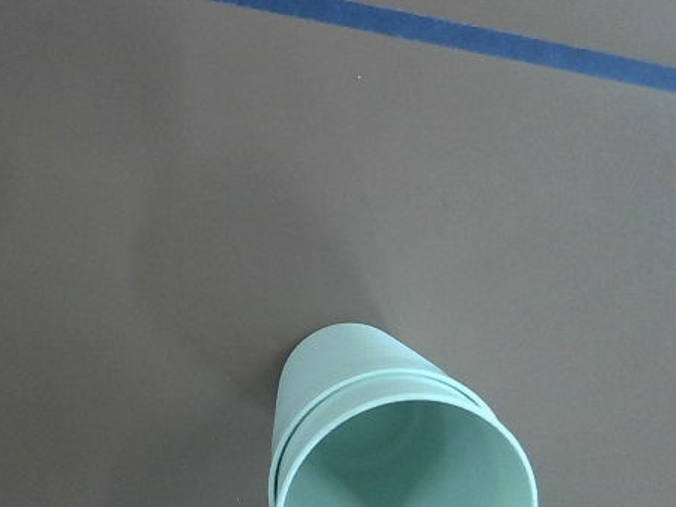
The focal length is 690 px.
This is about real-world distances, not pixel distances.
- I want to know how far the point at (81, 491) is from the point at (312, 243). Answer in a sentence.
- A straight line from the point at (81, 491) to the point at (312, 243) would be 14.3 cm long.
- Answer this for the image: the point at (379, 343) closer to the camera than the point at (582, 407)? (yes/no)
- yes
- depth from camera for the point at (454, 240)
Answer in a sentence.
- Seen from the camera, the point at (454, 240) lies at a depth of 29.4 cm.
- The point at (655, 237) is less than 70 cm from camera, true? (yes/no)
- yes
- How far is the point at (81, 491) from where the picture was taken? Answer in a sentence.
- The point at (81, 491) lies at roughly 28.9 cm from the camera.
- distance from camera to the point at (502, 355)? Answer in a sentence.
- In this image, the depth of the point at (502, 355) is roughly 30.8 cm.
